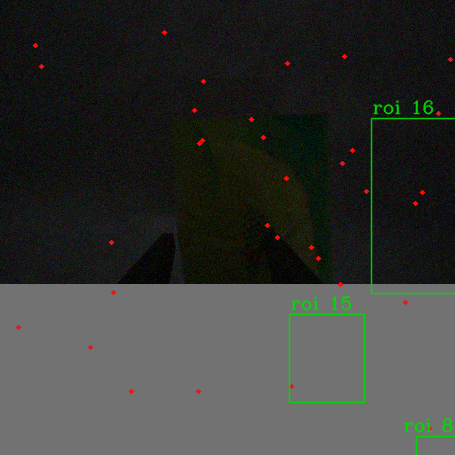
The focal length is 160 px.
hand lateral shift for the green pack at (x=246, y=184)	1.3 cm to the right.
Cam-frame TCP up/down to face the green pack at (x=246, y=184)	Up.
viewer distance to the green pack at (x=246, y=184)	8.4 cm.
